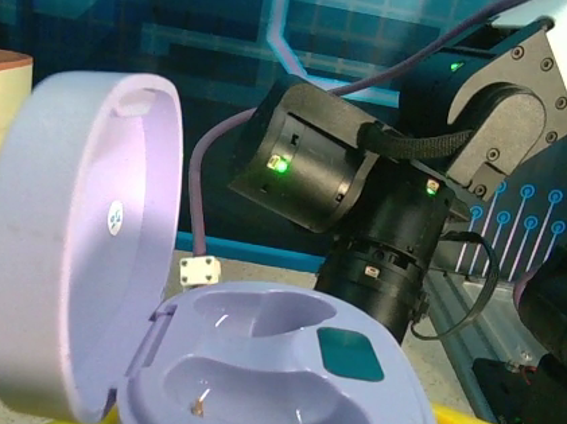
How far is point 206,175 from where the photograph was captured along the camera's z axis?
669 millimetres

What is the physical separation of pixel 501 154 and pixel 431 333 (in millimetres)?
324

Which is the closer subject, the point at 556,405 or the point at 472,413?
the point at 556,405

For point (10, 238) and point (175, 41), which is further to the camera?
point (175, 41)

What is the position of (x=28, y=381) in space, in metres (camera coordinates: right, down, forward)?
(-0.031, 0.021, 0.062)

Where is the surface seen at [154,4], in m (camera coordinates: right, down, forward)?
(-0.148, -0.237, 0.603)

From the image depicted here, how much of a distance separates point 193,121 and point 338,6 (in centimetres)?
21.6

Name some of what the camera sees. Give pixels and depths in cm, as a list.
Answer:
- open purple case (275, 416): 7.2 cm

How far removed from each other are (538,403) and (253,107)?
0.43 meters

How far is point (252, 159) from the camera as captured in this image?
0.26 metres

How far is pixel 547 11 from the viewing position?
0.27 m

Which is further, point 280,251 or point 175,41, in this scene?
point 280,251

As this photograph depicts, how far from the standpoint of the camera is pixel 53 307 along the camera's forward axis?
0.196ft

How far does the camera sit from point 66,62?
625mm

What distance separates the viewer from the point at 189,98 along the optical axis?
2.098 feet

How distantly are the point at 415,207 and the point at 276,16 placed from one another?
0.40m

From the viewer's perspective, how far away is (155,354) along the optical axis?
7.4 cm

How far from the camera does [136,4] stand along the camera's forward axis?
0.60 metres
